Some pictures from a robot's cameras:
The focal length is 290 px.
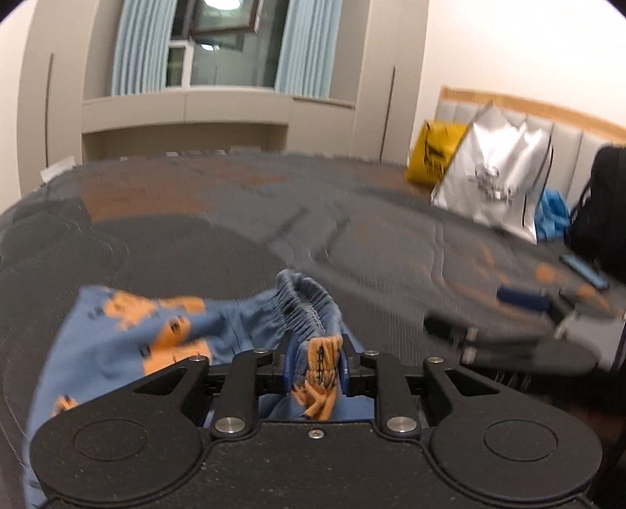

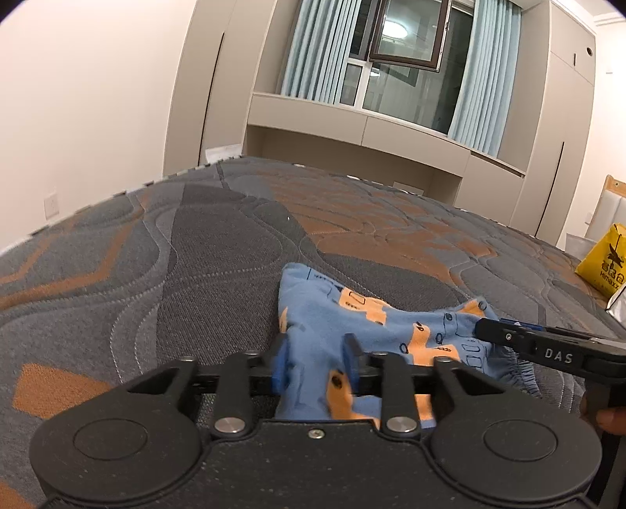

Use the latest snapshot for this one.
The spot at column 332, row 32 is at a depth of 162.6 cm.
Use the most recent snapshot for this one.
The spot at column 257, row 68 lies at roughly 141.2 cm from the camera.
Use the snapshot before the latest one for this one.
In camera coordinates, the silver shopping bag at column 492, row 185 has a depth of 65.1 cm.
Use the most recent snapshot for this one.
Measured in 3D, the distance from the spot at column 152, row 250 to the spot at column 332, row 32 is 218.5 cm.
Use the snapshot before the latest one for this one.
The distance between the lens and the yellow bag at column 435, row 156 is 88.0 cm.
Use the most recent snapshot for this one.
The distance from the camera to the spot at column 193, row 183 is 60.8 cm.
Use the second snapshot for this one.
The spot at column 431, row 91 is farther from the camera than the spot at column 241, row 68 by 75.8 cm.
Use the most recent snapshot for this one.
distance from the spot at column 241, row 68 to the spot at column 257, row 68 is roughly 10.2 cm
